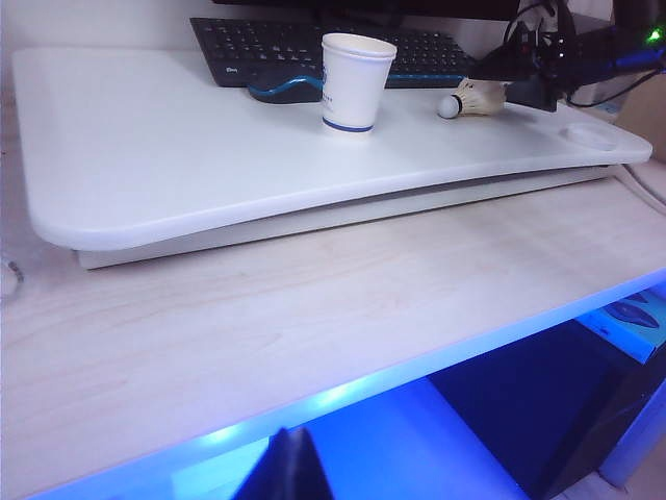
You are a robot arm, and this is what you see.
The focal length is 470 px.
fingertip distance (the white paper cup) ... 0.41 metres
